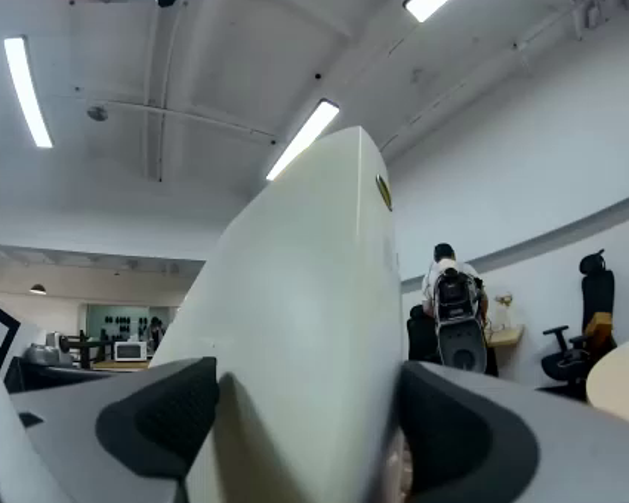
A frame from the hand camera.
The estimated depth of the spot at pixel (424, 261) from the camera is 2484 millimeters.
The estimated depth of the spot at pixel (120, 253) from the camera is 2485 millimeters.
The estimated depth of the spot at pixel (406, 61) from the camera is 1743 millimeters.
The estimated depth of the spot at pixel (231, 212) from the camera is 3407 millimeters.
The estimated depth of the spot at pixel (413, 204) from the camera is 2626 millimeters.
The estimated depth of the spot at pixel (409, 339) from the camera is 2544 millimeters.
